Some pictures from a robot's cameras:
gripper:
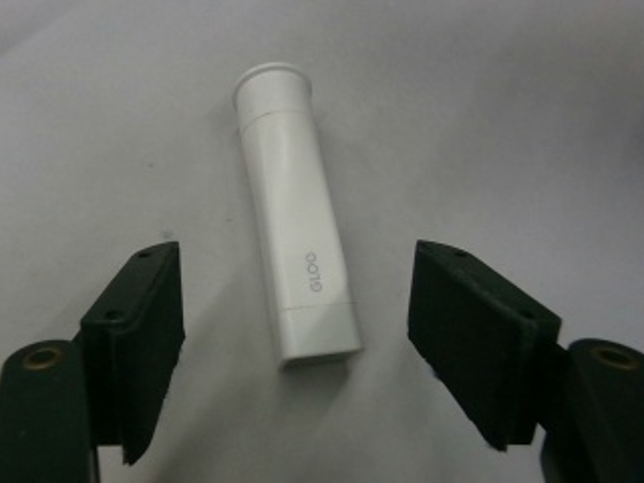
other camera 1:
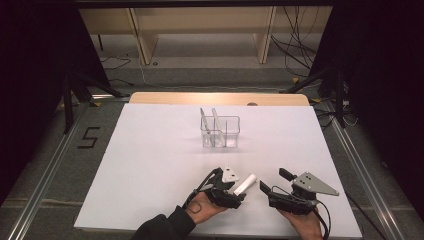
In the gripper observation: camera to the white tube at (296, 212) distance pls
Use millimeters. about 116 mm
